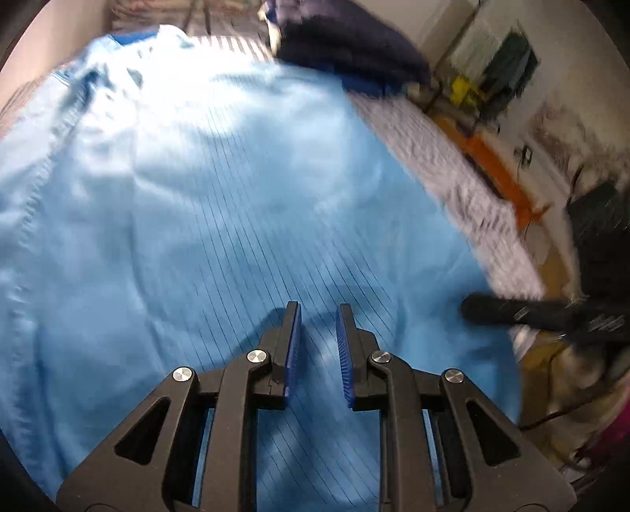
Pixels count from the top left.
- Point (455,215) is further than point (138,237) by how much? Report lengths in inches.
- It's 5.0 inches farther away.
- Point (474,117) is further than point (490,257) by how much? Report lengths in inches.
- It's 60.6 inches farther away.
- Point (173,268) is further than point (126,297) by how much? Report lengths in inches.
- It's 0.9 inches farther away.
